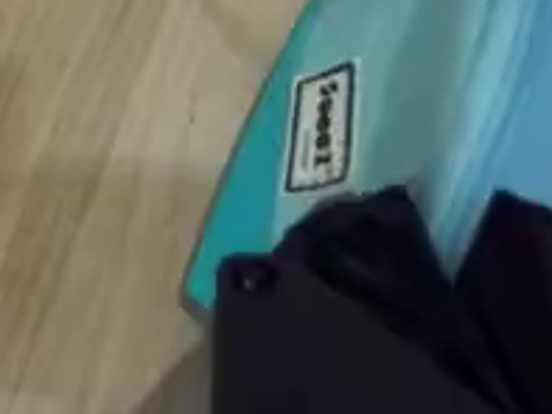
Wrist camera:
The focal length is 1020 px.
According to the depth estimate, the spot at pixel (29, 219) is 25.5 cm from the camera.
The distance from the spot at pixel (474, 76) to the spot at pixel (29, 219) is 11.6 cm.
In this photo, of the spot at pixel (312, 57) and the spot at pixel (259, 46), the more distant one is the spot at pixel (259, 46).
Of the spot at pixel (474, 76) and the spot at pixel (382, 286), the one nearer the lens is the spot at pixel (382, 286).
